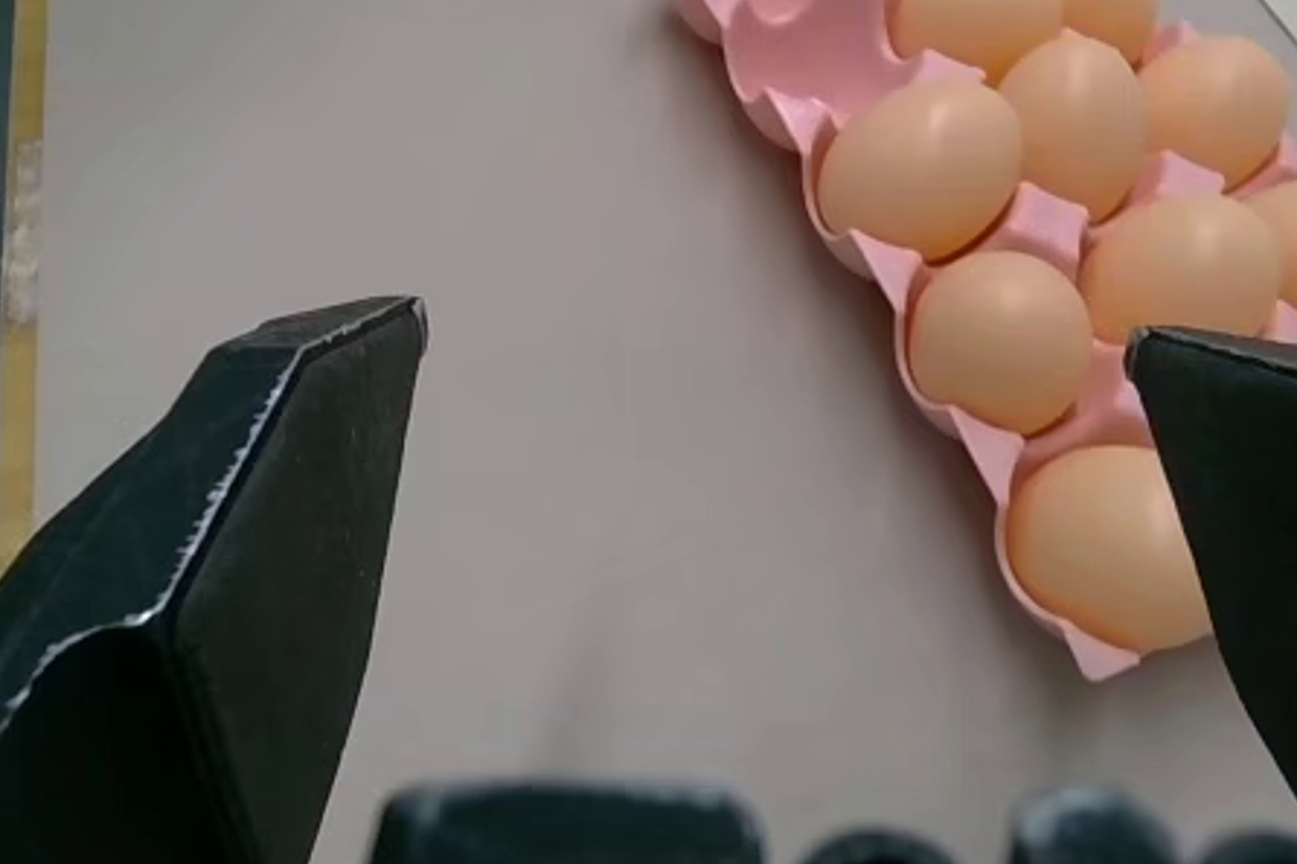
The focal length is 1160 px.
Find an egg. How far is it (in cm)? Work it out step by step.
Location: (923, 173)
Endpoints: (837, 137), (1013, 186)
Apparent size = √((1013 - 837)² + (186 - 137)²) = 183 px
Physical size ≈ 4.1 cm
Distance = focal length · physical size / apparent size = 1160 · 4.1 / 183 = 26.0 cm
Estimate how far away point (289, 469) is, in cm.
7.0
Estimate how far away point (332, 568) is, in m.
0.078
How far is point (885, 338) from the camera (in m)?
0.276
